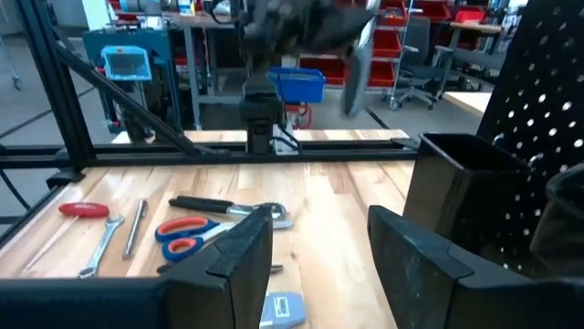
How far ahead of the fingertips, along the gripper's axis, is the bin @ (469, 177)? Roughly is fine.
6 inches in the pointing direction.

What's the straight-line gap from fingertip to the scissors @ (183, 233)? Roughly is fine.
The fingertips are 14 inches from the scissors @ (183, 233).

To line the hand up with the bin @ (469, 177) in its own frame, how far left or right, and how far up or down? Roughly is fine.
The sideways and vertical offset from the gripper's axis to the bin @ (469, 177) is 6 inches right and 2 inches down.

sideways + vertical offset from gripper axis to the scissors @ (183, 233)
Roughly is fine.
The alignment correction needed for the scissors @ (183, 233) in the gripper frame is 7 inches left and 7 inches down.

